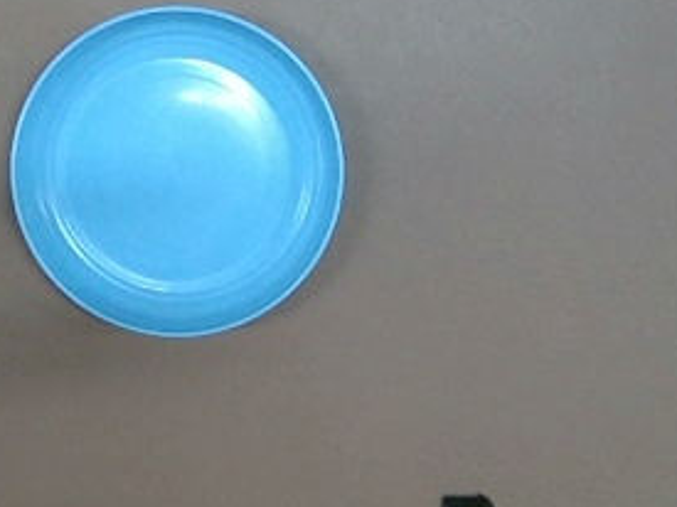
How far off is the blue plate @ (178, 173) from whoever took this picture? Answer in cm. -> About 58.3 centimeters from the camera.
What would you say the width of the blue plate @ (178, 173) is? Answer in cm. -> Close to 19.8 centimeters.
